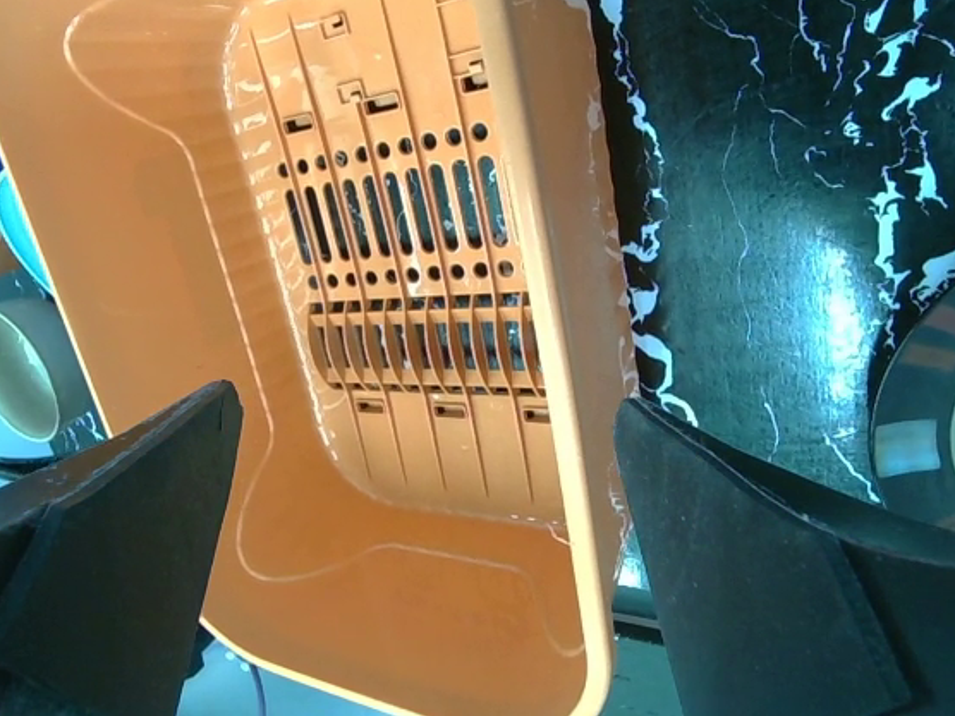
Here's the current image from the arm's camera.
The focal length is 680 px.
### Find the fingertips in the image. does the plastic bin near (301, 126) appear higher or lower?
higher

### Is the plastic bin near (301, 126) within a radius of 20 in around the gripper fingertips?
yes

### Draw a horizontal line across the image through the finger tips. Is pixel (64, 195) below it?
no

